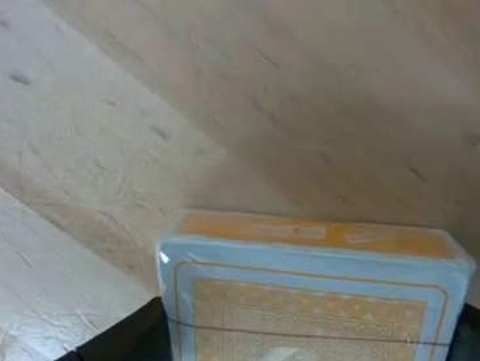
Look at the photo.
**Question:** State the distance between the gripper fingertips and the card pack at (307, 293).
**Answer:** 0.021 metres

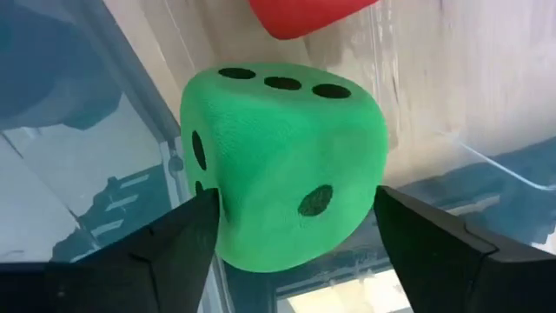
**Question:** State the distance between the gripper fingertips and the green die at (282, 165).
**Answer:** 0.020 metres

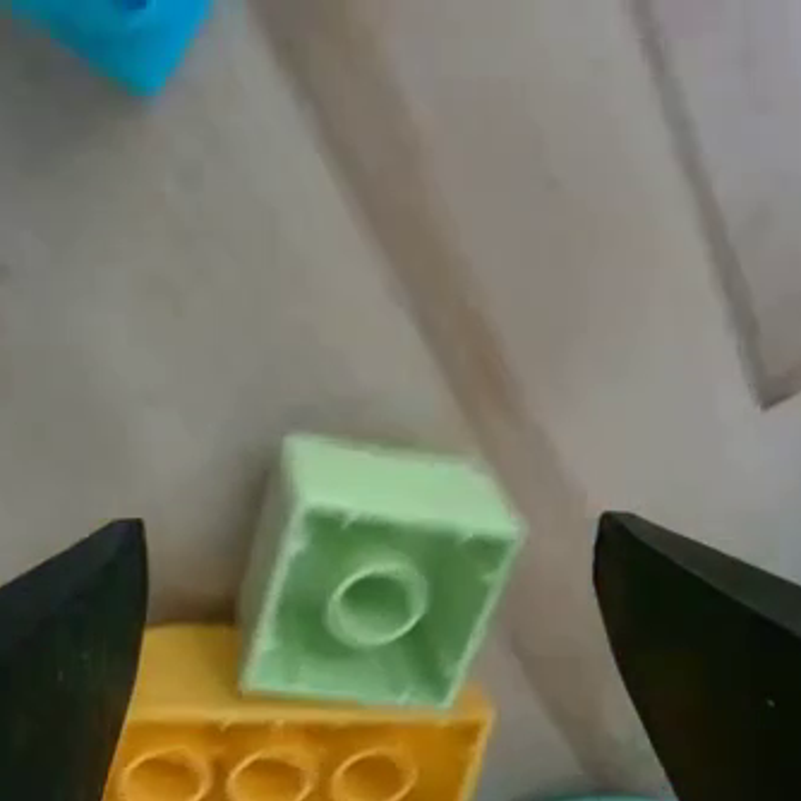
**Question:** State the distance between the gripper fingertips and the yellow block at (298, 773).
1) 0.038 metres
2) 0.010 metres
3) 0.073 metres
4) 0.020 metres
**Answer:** 1) 0.038 metres

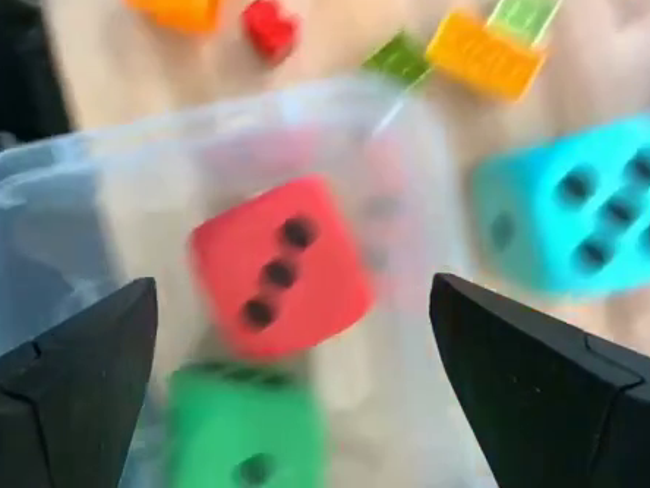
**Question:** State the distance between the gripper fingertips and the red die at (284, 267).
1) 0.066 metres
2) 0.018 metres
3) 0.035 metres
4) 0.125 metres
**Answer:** 4) 0.125 metres

